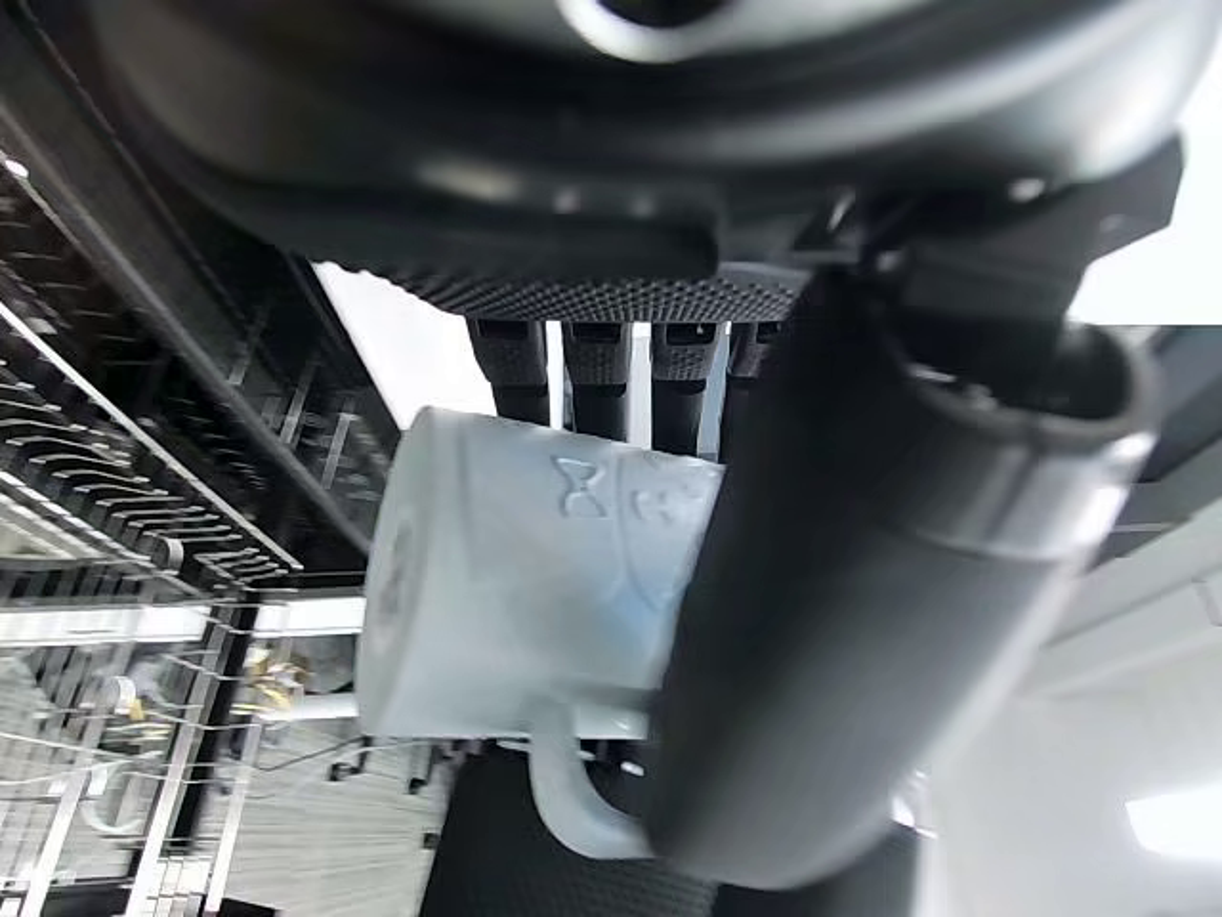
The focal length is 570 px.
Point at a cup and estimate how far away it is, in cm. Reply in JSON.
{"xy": [527, 595], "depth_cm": 9.7}
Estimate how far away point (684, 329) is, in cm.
11.3
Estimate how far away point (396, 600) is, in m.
0.10
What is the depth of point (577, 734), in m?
0.10
